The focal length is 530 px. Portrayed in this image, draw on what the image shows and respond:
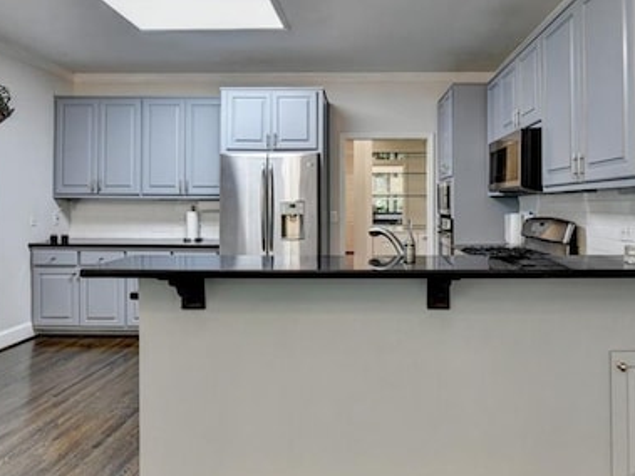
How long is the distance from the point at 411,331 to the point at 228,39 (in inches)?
122

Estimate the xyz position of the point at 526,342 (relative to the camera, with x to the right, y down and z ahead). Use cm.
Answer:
(82, 41, 206)

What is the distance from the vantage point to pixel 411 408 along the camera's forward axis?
2.11 metres

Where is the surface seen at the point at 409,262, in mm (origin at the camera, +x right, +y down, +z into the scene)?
(369, 92, 2085)

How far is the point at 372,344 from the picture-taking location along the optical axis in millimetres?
2108

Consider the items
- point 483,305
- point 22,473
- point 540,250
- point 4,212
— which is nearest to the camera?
point 483,305

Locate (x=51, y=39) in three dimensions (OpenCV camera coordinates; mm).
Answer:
(-2184, -1646, 4389)

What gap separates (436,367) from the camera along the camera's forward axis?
2.09m

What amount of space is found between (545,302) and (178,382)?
58.0 inches

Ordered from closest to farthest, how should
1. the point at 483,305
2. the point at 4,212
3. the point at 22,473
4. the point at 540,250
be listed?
1. the point at 483,305
2. the point at 22,473
3. the point at 540,250
4. the point at 4,212

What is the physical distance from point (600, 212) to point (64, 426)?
11.0 feet

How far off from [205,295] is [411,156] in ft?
19.2

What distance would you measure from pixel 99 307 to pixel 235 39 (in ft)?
9.06

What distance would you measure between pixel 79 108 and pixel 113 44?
3.51 ft

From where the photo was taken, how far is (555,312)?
2039 millimetres

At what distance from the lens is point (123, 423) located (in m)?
3.18

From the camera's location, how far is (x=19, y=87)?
191 inches

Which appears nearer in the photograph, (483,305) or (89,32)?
(483,305)

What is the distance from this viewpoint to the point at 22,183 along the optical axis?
16.4 feet

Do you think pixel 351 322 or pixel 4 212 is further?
pixel 4 212

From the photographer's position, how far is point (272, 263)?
2116mm

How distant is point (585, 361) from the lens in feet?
6.70

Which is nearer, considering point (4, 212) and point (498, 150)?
point (498, 150)
